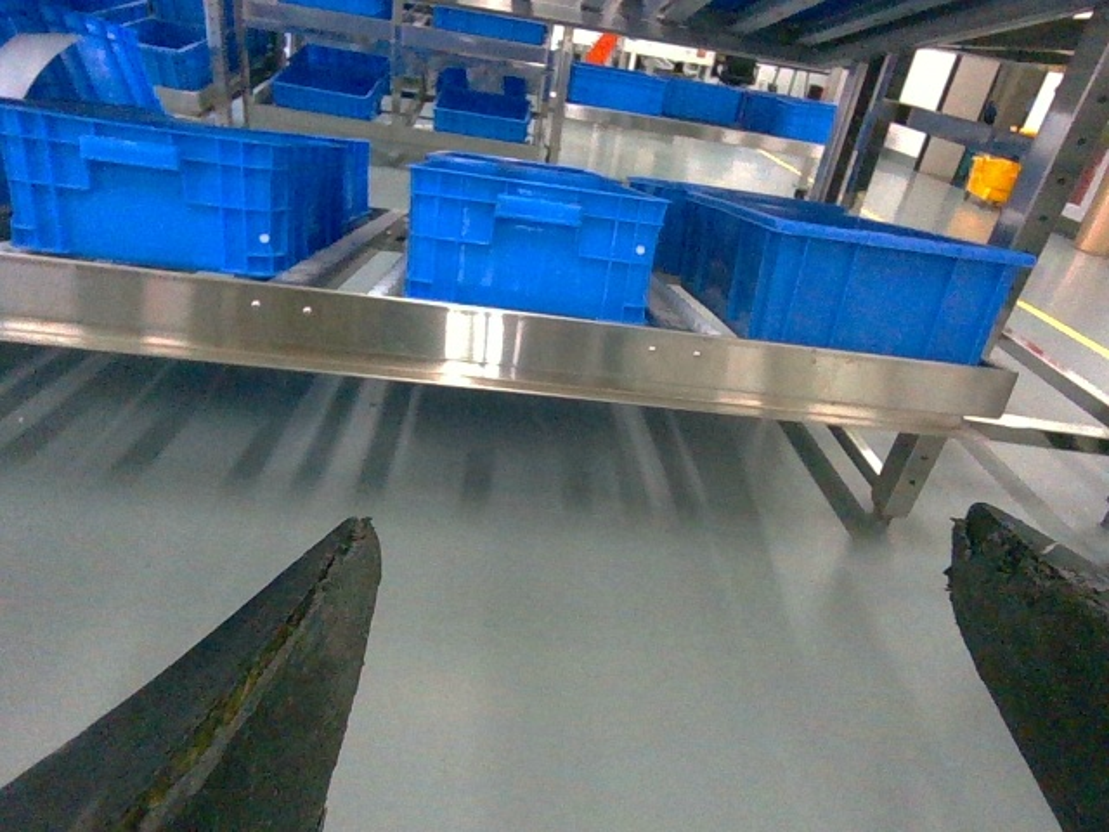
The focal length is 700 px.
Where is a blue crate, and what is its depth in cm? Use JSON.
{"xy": [844, 281], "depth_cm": 87.1}
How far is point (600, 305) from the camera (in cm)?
92.0
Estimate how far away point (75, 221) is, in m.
0.85
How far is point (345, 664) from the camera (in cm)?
7.9
